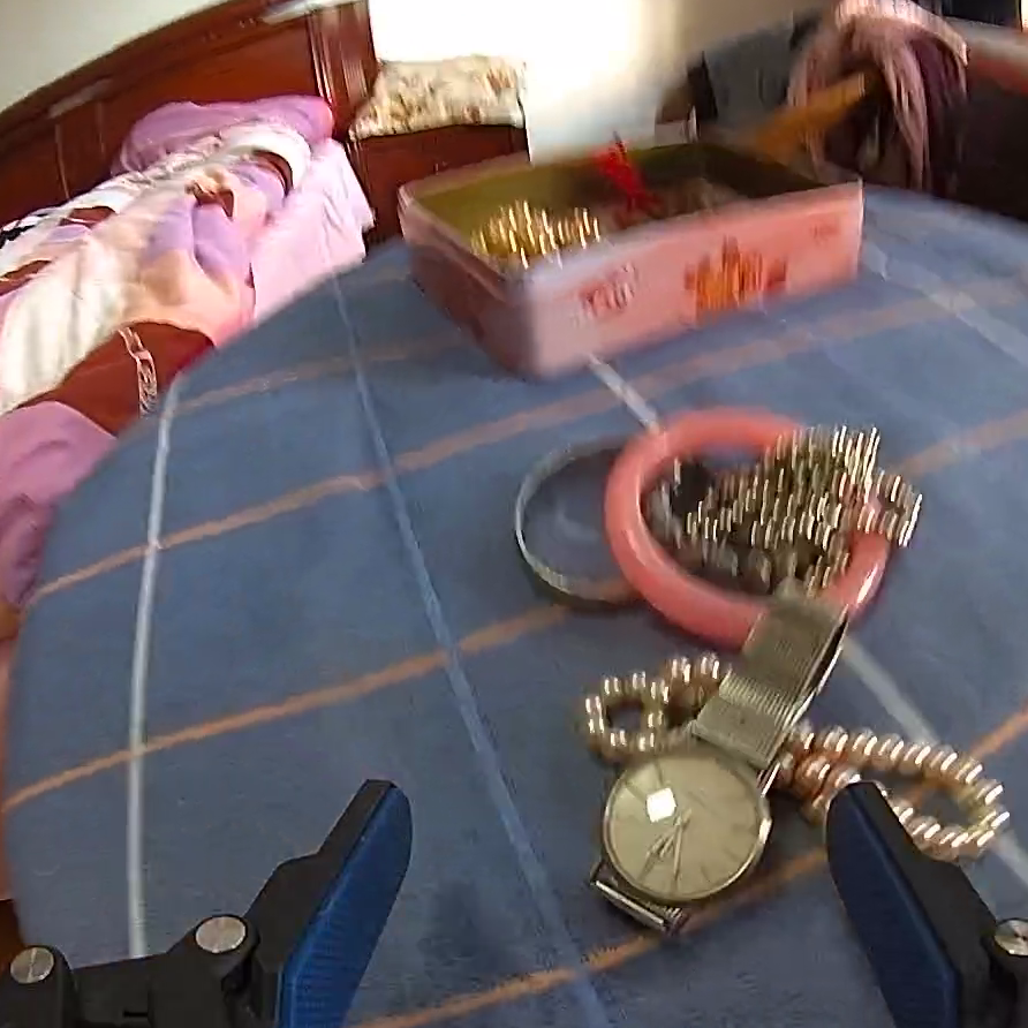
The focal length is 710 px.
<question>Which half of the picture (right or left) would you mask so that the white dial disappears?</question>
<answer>Right</answer>
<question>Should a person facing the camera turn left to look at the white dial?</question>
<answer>Yes</answer>
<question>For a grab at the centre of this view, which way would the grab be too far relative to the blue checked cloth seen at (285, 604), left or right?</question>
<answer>Right</answer>
